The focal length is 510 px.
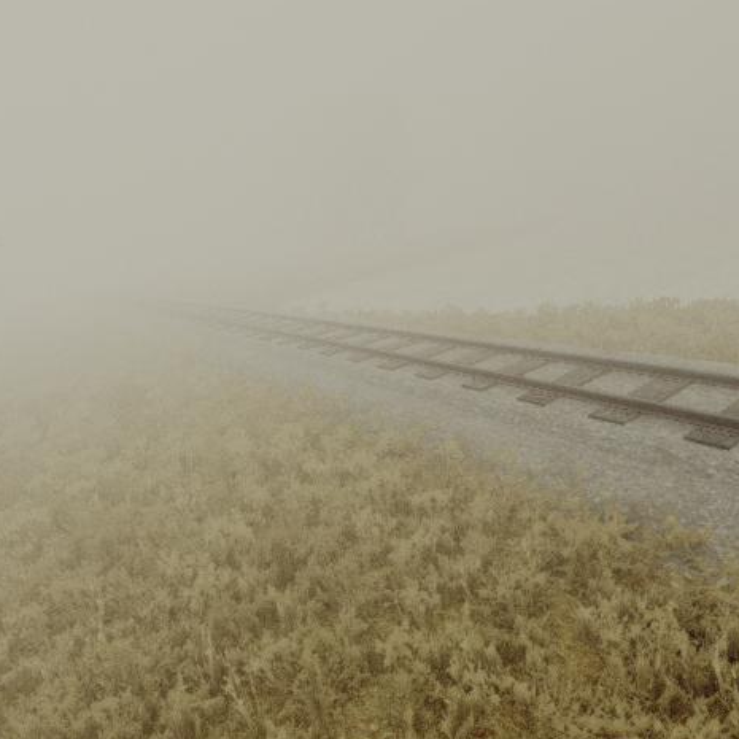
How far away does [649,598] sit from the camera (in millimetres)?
4836

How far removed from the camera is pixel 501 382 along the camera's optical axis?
9414 mm

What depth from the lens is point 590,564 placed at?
5.36m

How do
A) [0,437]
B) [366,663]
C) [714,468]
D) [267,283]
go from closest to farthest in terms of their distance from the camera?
[366,663]
[714,468]
[0,437]
[267,283]

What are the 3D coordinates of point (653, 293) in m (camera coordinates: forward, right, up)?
(20.12, 10.50, 2.85)

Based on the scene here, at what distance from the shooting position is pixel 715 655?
404 centimetres

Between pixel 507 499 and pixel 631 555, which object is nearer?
pixel 631 555

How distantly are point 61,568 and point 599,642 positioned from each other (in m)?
6.18

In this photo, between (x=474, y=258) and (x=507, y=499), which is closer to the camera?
(x=507, y=499)

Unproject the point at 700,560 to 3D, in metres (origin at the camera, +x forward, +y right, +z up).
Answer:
(5.24, 3.16, -1.85)

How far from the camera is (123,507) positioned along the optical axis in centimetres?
742

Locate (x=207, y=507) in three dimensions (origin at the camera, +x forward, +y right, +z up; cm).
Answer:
(712, -236, -199)

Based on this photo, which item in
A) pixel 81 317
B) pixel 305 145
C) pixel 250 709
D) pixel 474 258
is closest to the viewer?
pixel 250 709

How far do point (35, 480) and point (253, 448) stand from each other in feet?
11.9

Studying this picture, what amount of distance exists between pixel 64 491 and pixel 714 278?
23733 millimetres

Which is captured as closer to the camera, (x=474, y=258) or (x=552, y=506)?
(x=552, y=506)

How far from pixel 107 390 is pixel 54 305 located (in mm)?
34671

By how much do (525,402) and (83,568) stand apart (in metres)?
6.89

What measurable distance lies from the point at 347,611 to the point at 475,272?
2999 cm

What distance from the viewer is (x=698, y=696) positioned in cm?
419

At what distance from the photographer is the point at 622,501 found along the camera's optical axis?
6083mm

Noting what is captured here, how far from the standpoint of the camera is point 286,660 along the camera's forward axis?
4.36 meters
